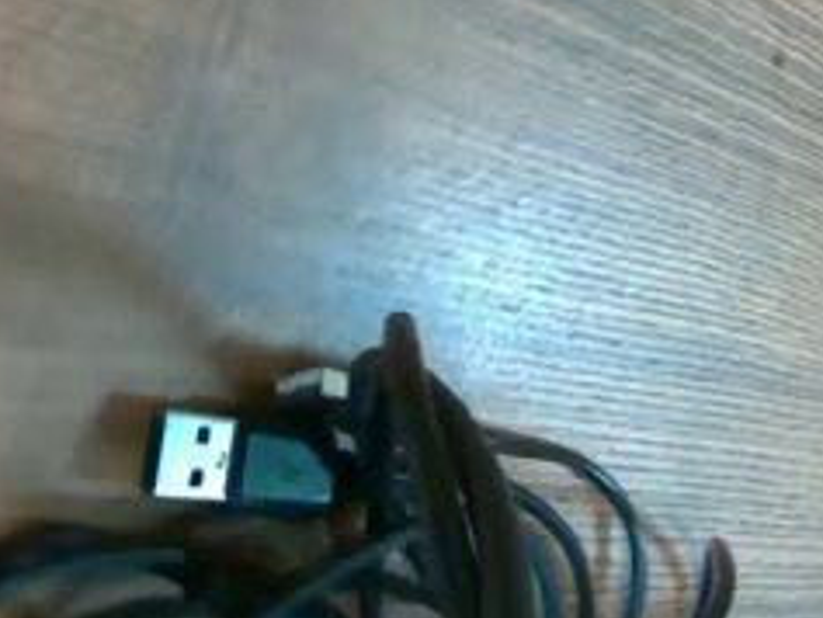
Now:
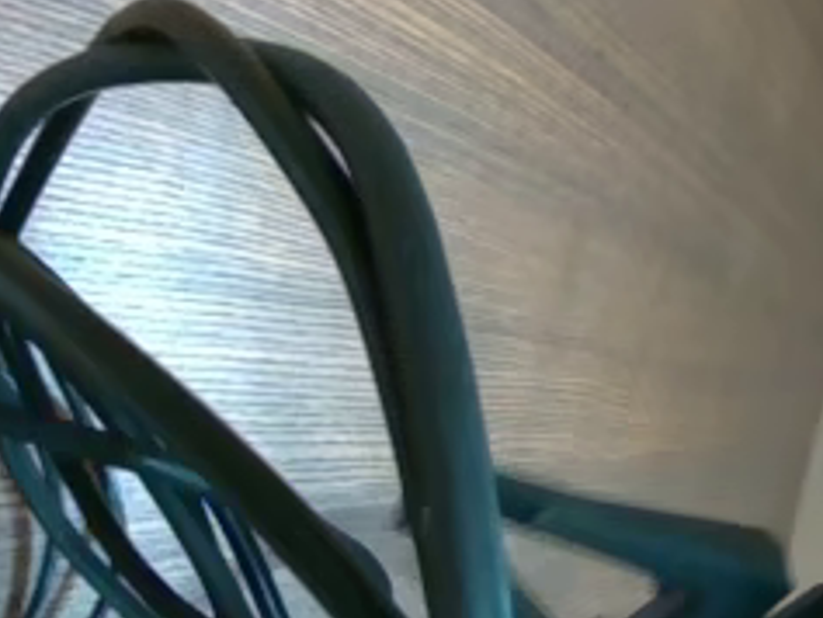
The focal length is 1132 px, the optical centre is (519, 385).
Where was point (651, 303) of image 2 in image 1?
out of view
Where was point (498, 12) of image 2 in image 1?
out of view
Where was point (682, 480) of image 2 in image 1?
out of view
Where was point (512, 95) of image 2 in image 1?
out of view
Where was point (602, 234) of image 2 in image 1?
out of view
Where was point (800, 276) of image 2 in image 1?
out of view
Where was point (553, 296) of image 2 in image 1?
out of view
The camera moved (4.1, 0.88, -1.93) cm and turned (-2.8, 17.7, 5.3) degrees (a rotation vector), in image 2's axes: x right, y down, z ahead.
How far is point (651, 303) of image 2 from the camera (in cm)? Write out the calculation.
Match in image 1: out of view, so can't triangulate
Estimated depth: about 53.7 cm
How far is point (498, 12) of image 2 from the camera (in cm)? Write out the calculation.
Match in image 1: out of view, so can't triangulate
Estimated depth: about 35.9 cm
